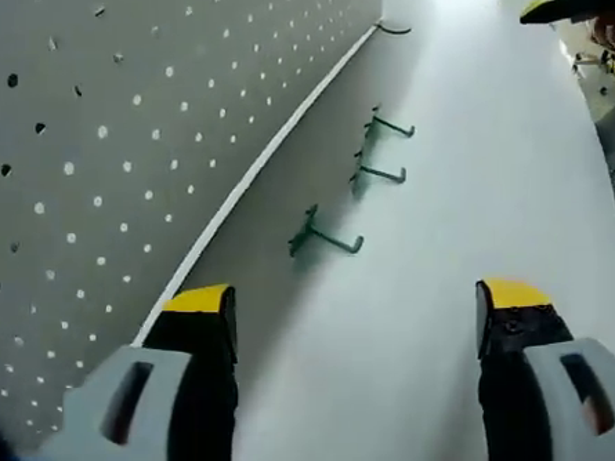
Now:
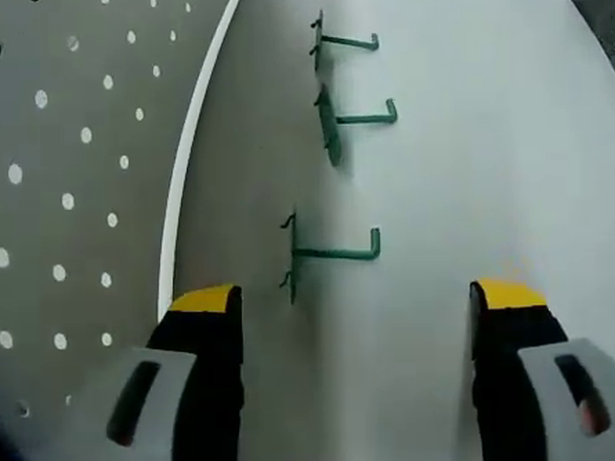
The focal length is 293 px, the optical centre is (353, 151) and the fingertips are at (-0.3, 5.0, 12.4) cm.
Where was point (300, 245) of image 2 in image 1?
[312, 225]
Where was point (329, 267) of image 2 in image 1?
[323, 245]
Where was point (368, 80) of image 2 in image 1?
[395, 153]
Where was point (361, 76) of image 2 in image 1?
[392, 149]
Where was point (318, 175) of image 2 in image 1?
[340, 194]
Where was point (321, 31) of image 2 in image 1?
[376, 114]
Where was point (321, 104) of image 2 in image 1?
[359, 156]
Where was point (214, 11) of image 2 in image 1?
[304, 86]
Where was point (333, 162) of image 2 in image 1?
[353, 190]
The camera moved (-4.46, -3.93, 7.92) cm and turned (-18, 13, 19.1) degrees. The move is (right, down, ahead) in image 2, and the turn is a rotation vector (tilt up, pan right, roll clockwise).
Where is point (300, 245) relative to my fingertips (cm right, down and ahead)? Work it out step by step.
Match in image 1: (312, 225)
Lens distortion: small
Without the rotation = (312, 225) rotated by (18, -13, -19.1) degrees = (257, 155)
Parallax in y = 155 - 245 = -90 px
Pixels from centre = 155 - 151 = 4 px
Depth = (focal length * move down - pixels from centre * move ahead) / parallax = (293 * (-3.93) - 4 * 7.92) / (-90) = (-1151.49 - 31.68) / (-90) = -1183.17 / (-90) = 13.1 cm
Right of the camera ≈ -2.5 cm
Down from the camera ≈ 4.5 cm
Offset = (right, down, depth) - fingertips = (-2.5, 4.5, 13.1) - (-0.3, 5.0, 12.4) = (-2.2, -0.5, 0.7) cm
Would closing now pinch that exact spot? maybe
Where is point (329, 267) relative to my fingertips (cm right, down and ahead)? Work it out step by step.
Match in image 1: (323, 245)
Lens distortion: small
Without the rotation = (323, 245) rotated by (18, -13, -19.1) degrees = (275, 168)
Parallax in y = 168 - 267 = -99 px
Pixels from centre = 168 - 151 = 17 px
Depth = (focal length * move down - pixels from centre * move ahead) / parallax = (293 * (-3.93) - 17 * 7.92) / (-99) = (-1151.49 - 134.64) / (-99) = -1286.13 / (-99) = 13.0 cm
Right of the camera ≈ -1.1 cm
Down from the camera ≈ 5.4 cm
Offset = (right, down, depth) - fingertips = (-1.1, 5.4, 13.0) - (-0.3, 5.0, 12.4) = (-0.8, 0.4, 0.6) cm
Would closing now pinch that exact spot? yes
